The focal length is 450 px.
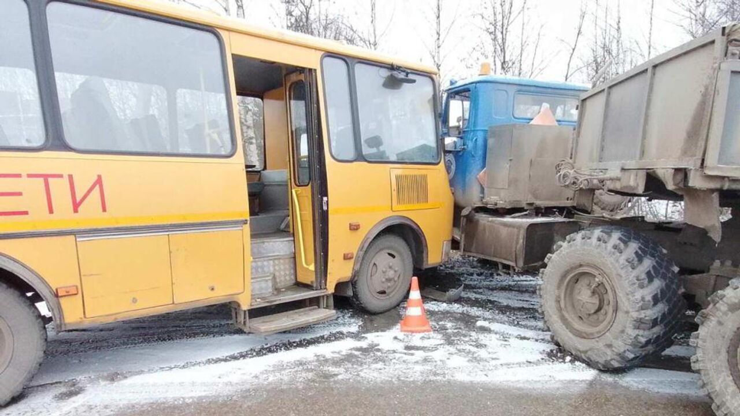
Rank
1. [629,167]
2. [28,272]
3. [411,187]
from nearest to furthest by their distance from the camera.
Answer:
[28,272] → [629,167] → [411,187]

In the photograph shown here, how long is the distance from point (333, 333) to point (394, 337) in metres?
0.65

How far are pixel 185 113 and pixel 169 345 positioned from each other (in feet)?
7.36

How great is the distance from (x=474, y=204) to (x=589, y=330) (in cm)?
270

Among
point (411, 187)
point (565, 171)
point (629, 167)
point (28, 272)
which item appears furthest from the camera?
point (411, 187)

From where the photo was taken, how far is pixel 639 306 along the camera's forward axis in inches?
134

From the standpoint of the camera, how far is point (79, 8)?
327 centimetres

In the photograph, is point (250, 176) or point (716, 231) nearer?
point (716, 231)

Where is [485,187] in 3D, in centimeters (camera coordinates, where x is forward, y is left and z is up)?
(614, -158, 28)

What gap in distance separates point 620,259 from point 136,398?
3.88 meters

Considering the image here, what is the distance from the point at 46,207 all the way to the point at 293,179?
2.32 m

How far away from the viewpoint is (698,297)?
11.8ft

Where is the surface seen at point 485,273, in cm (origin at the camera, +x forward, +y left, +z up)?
(741, -191, -108)

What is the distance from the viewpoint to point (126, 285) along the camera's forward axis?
3436 mm

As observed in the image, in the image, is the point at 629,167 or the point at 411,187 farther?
the point at 411,187

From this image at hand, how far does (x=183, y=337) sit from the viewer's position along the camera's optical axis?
4.59 metres

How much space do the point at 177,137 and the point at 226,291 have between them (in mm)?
1370

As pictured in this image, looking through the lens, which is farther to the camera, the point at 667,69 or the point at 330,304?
the point at 330,304

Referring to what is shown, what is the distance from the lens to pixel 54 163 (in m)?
3.11

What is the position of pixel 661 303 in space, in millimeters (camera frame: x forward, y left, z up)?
(3426, -2213, -728)

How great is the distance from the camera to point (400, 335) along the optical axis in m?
4.64

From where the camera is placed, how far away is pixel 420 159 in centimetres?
552

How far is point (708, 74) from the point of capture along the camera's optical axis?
300 cm
